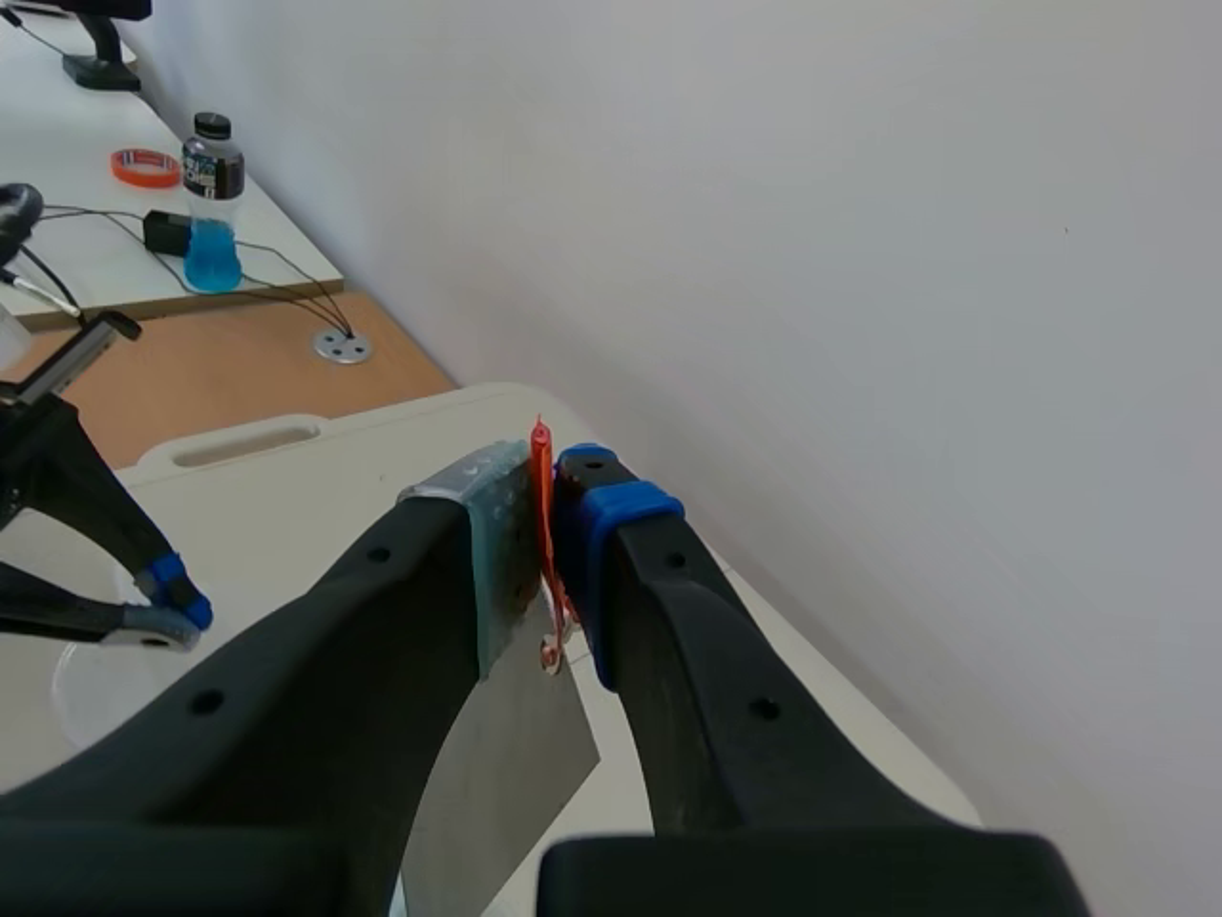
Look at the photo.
- Does the blue solution stretch wider than 96 millimetres?
- no
- i need the depth for the blue solution
Reply in plain English.
- Estimated at 994 millimetres.
- What length does the blue solution have? Reply in plain English.
- Looks like 96 millimetres.
